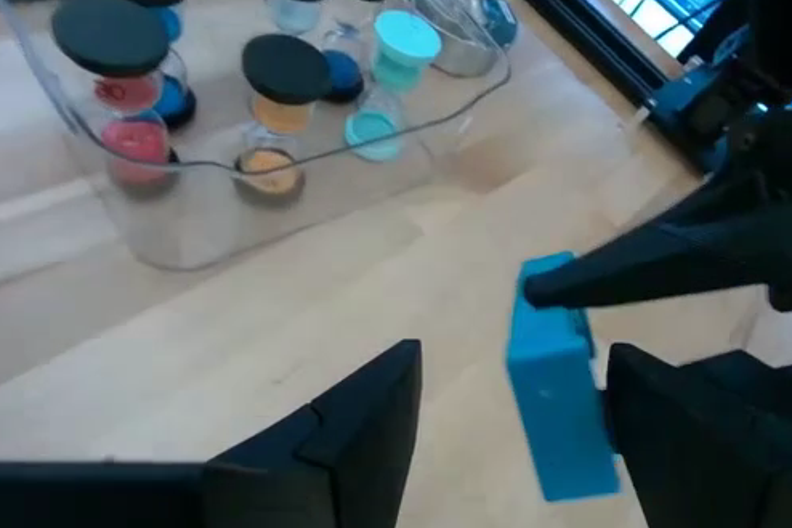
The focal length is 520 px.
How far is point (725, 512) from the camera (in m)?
0.066
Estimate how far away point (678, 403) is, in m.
0.076
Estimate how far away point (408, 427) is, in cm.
9.2
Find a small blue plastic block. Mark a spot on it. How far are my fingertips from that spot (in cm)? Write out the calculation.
Where the fingertips would meet: at (512, 364), depth ≈ 11.0 cm
Small blue plastic block: at (550, 349), depth ≈ 10.0 cm
Forward = object depth − fingertip depth = 10.0 − 11.0 = -1.0 cm
Right of the fingertips ≈ 0.6 cm
Down from the fingertips ≈ -0.5 cm
Distance = √(forward² + right² + down²) = √((-1.0)² + 0.6² + (-0.5)²) = 1.3 cm
